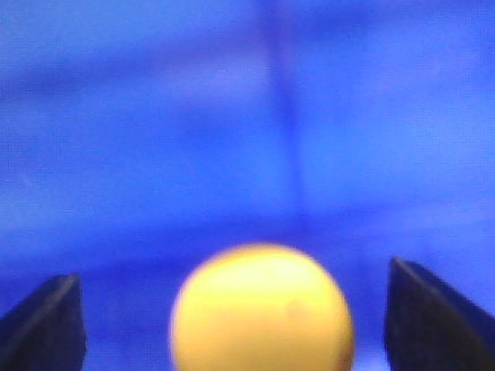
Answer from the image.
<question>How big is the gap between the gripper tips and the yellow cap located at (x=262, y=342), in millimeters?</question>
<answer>Roughly 11 millimeters.</answer>
